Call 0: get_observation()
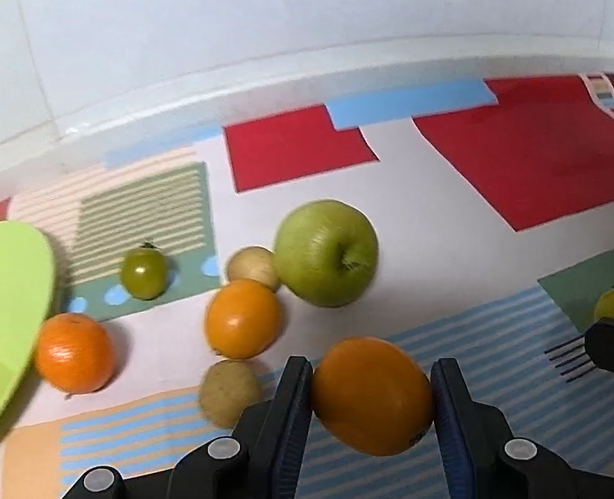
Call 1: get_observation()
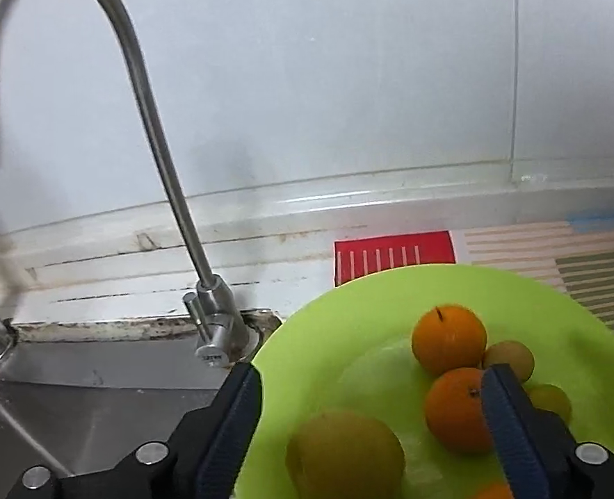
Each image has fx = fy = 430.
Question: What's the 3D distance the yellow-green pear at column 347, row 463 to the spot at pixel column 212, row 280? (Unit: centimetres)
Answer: 15.0

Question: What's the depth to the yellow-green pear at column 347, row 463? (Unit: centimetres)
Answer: 14.9

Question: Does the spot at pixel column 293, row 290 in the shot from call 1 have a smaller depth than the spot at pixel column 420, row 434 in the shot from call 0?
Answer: No.

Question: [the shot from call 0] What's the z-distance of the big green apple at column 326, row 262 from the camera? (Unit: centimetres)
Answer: 18.1

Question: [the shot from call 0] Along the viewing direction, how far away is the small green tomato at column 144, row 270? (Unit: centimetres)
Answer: 21.4

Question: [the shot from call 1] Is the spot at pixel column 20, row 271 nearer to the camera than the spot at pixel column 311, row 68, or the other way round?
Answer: spot at pixel column 311, row 68

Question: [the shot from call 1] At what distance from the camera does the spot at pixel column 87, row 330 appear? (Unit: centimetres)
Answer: 33.5

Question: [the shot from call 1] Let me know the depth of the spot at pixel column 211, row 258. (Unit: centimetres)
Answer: 34.7

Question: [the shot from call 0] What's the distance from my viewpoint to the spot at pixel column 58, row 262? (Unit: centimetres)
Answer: 25.9

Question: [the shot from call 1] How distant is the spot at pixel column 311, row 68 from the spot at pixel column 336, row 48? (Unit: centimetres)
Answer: 2.2

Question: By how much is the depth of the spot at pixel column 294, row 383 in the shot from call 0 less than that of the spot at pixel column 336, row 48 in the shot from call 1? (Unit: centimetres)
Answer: 15.8

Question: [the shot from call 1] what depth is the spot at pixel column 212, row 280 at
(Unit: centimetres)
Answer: 26.3

